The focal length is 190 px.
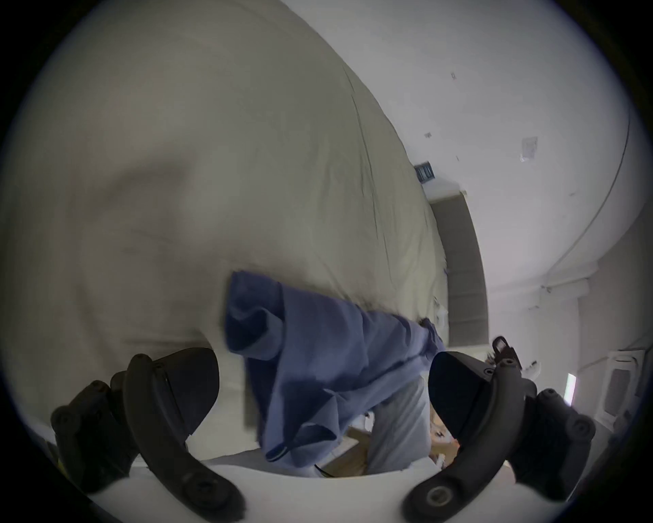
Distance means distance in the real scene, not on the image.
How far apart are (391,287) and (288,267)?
0.260 meters

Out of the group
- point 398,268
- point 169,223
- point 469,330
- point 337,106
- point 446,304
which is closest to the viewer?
point 169,223

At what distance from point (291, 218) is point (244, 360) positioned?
131mm

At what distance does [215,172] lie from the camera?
0.397 feet

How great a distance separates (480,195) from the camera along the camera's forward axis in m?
1.247

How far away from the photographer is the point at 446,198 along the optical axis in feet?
4.181

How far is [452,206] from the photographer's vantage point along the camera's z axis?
1222mm

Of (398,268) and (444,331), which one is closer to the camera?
(398,268)

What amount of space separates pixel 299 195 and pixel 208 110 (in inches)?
4.96

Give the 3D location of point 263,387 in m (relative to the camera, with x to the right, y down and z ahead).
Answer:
(-0.047, 0.094, 0.120)

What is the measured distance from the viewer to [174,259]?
9.4 centimetres

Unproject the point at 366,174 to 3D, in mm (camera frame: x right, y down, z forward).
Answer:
(79, -175, 353)

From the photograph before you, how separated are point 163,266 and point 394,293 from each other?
0.378 metres

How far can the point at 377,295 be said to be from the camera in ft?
0.999

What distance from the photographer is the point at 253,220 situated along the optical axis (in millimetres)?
146

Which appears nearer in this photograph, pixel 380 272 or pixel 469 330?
pixel 380 272

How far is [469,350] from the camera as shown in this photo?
86.0 centimetres

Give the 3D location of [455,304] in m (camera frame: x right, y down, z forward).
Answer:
(0.796, 0.260, 1.010)

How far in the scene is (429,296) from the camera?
0.707m

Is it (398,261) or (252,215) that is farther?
(398,261)

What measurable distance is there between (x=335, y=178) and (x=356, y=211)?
6.3 centimetres

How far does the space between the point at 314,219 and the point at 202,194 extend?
12.0 centimetres

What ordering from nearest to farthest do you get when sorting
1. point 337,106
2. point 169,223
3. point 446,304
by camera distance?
point 169,223 → point 337,106 → point 446,304
